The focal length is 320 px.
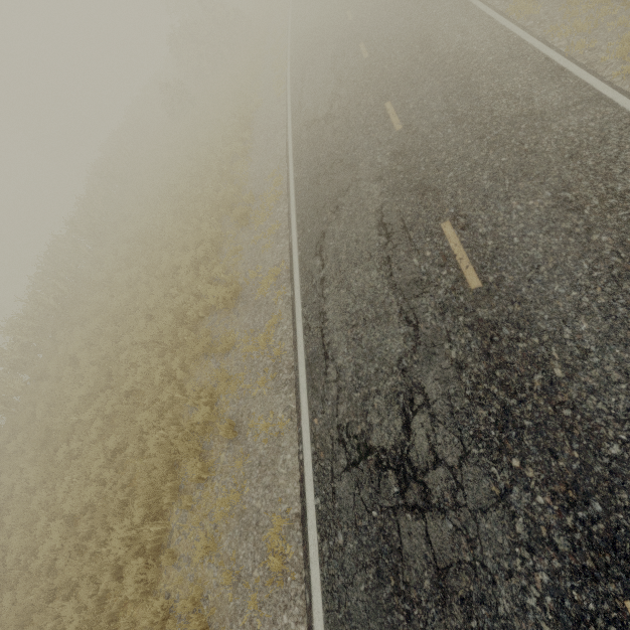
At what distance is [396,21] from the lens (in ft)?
42.0

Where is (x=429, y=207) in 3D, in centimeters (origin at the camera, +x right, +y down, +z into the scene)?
(248, -232, 703)

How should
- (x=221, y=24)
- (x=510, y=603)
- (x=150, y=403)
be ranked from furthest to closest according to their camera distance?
1. (x=221, y=24)
2. (x=150, y=403)
3. (x=510, y=603)

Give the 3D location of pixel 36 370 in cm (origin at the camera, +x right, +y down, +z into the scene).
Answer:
(-1151, 232, 1325)

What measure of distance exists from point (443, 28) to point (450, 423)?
12.7 m

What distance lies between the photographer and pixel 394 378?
5525 millimetres

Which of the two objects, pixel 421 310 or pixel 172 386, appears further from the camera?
pixel 172 386

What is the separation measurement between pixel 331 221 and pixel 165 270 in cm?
702

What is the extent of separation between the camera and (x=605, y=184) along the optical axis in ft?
17.7

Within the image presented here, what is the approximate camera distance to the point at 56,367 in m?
13.5

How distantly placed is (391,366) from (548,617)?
3.40 m

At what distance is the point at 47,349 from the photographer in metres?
14.1

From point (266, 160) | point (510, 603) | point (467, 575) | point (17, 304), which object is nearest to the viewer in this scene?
point (510, 603)

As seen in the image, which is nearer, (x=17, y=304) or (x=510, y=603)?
(x=510, y=603)

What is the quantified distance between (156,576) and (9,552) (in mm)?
6133

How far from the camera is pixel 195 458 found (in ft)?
23.7

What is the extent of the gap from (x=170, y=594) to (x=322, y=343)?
17.9 feet

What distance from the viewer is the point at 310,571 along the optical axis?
4796 mm

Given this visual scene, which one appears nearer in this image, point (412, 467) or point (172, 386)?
point (412, 467)

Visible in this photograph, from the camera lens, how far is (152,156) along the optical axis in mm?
22372

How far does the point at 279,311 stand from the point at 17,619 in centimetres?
888

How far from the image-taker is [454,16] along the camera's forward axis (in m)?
10.8
